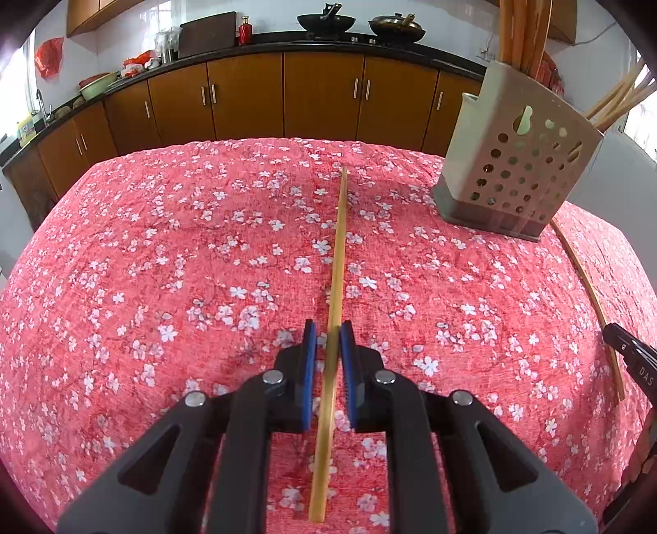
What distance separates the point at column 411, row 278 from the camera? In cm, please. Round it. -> 15 cm
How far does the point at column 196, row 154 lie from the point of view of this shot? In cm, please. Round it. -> 25 cm
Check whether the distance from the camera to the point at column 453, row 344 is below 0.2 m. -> yes
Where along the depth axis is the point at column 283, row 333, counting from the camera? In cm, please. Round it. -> 12 cm
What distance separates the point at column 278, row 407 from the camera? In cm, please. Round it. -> 7 cm
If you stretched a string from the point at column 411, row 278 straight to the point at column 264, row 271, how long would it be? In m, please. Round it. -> 0.09 m
